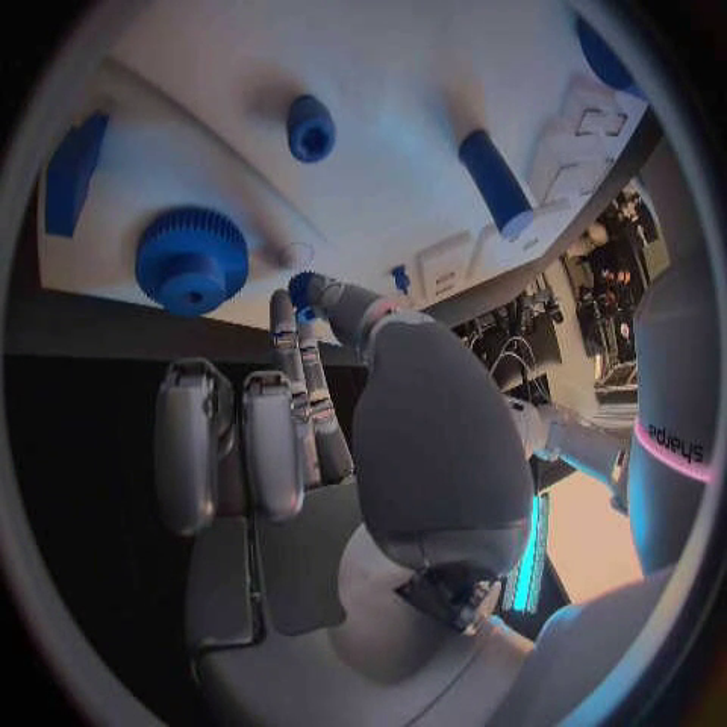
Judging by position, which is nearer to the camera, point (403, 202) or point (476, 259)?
point (403, 202)

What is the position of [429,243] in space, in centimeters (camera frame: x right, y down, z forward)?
(6.2, -8.3, 15.9)

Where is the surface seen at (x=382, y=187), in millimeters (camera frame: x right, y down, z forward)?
(13, -72, 90)

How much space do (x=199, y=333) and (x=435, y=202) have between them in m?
0.227

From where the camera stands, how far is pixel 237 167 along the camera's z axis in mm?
61

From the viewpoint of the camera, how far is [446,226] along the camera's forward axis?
14.1 cm

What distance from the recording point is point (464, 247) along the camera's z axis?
170mm

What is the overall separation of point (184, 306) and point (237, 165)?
68mm

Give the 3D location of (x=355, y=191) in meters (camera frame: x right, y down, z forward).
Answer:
(-0.001, -0.068, 0.088)

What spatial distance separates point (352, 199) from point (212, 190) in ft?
0.220

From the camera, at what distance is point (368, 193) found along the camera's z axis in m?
0.091

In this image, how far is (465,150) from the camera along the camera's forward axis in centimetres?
6.7

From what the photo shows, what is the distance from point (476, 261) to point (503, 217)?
0.174 meters

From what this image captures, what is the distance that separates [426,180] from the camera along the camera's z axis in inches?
3.54

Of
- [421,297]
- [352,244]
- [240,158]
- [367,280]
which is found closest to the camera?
[240,158]

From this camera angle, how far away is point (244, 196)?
0.075 metres

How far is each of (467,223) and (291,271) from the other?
14.3cm

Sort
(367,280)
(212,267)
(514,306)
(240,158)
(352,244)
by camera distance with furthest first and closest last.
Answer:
(514,306) > (367,280) > (352,244) > (212,267) > (240,158)

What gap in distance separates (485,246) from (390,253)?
0.369ft

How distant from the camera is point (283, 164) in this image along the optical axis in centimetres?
6.2

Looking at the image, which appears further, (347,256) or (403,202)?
(347,256)

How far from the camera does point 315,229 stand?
10.8 cm
